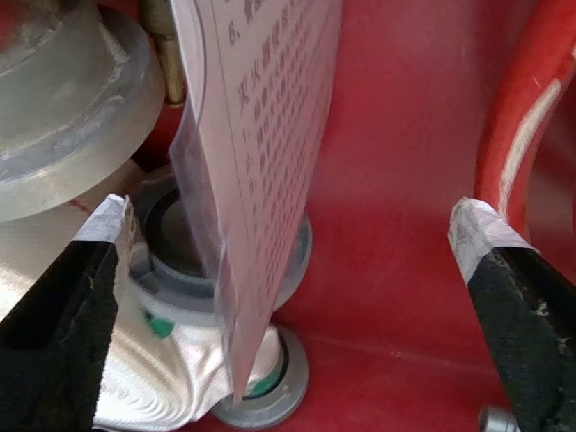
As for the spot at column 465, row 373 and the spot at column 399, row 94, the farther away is the spot at column 465, row 373.
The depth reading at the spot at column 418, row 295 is 36 centimeters.
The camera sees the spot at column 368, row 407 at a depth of 43 centimeters.
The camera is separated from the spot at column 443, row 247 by 31 centimeters.
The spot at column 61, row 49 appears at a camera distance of 14 centimeters.
